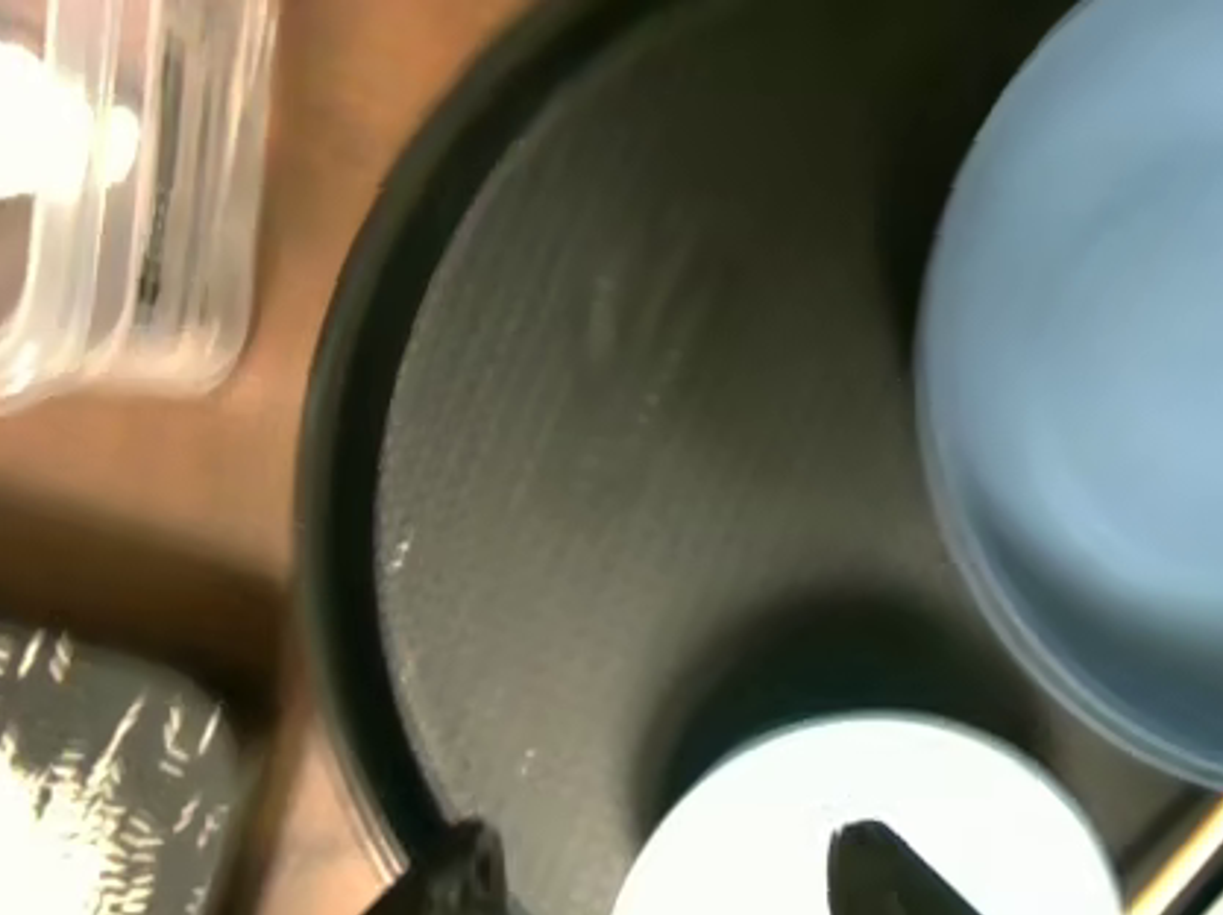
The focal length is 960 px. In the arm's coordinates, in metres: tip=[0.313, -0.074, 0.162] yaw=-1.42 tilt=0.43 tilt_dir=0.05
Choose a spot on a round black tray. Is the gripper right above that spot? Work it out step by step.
Round black tray: pixel (620, 546)
Where the gripper would land: (636, 635)
Error right in the picture ~ -0.004 m
Error up in the picture ~ 0.024 m
Picture right, in the arm's axes = (cos(yaw), sin(yaw)) = (cos(-1.42), sin(-1.42)) = (0.150, -0.989)
Picture up, in the arm's axes = (-sin(yaw), cos(yaw)) = (0.989, 0.150)
Move = error right * picture right + error up * picture up = -0.004 * (0.150, -0.989) + 0.024 * (0.989, 0.150) = (0.023, 0.008) m
Goal = tip + move = (0.313, -0.074) + (0.023, 0.008) = (0.336, -0.066) m
Length of the move = sqrt(0.023**2 + 0.008**2) = 0.024 m
Lined up (within 0.02 m)? 0.024 >= 0.02, so no
